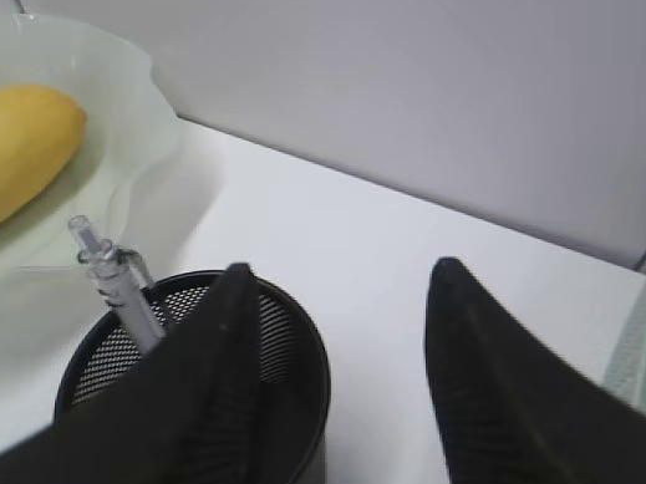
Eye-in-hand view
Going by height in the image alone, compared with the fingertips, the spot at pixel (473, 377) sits lower.
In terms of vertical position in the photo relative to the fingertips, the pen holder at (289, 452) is further down.
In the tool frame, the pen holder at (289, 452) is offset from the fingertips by 0.021 m to the left, 0.120 m down and 0.074 m forward.
